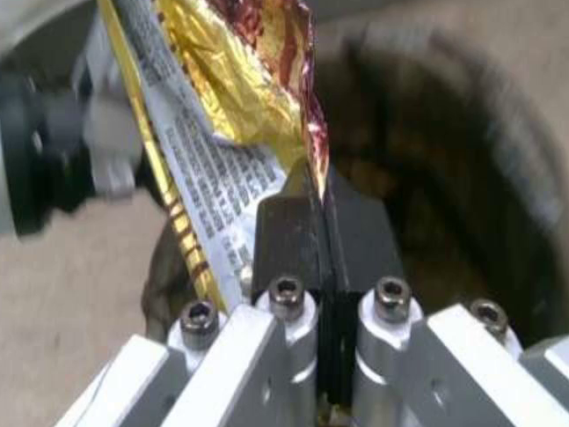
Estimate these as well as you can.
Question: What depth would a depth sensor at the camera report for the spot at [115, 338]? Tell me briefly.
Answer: In this image, the depth of the spot at [115, 338] is roughly 741 mm.

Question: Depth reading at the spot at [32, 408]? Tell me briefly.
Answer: From the viewpoint of this photo, the spot at [32, 408] is 722 mm away.

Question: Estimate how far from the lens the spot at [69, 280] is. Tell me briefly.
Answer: The spot at [69, 280] sits 810 mm from the camera.

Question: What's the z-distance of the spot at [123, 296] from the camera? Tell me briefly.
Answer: The spot at [123, 296] has a depth from the camera of 778 mm.

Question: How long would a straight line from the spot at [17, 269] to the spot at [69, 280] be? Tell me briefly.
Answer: As the crow flies, the spot at [17, 269] to the spot at [69, 280] is 126 mm.

